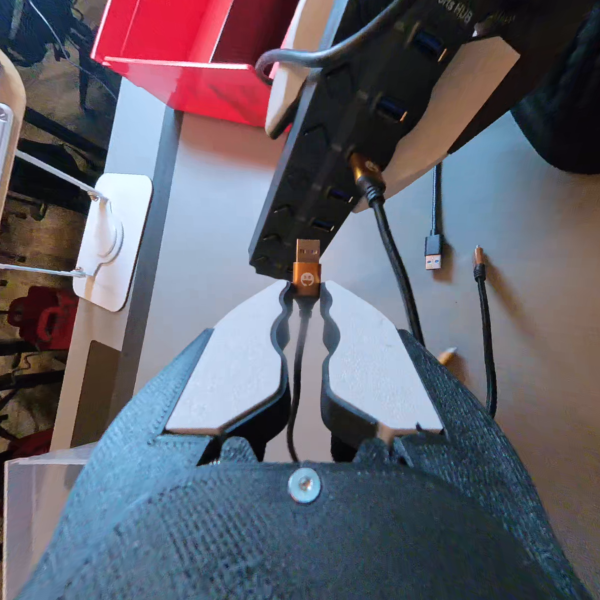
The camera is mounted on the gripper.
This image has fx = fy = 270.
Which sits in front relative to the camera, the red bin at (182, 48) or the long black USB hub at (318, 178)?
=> The closer one is the long black USB hub.
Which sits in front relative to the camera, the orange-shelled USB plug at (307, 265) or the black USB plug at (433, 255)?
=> The closer one is the orange-shelled USB plug.
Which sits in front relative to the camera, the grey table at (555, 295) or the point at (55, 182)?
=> The closer one is the grey table at (555, 295).
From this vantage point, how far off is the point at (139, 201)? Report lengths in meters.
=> Roughly 0.436 m from the viewpoint.
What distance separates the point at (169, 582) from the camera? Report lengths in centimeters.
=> It's 3.9 cm away.
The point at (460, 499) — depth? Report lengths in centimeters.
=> About 4.7 cm.
